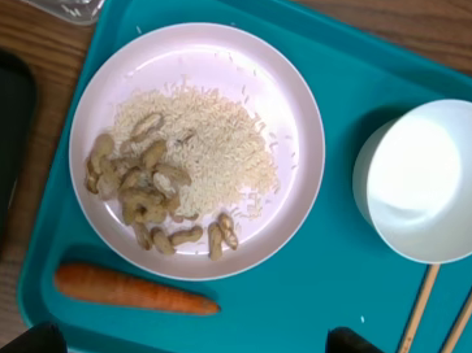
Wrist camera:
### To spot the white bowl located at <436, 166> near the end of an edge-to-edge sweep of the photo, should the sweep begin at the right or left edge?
left

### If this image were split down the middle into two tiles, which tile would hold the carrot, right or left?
left

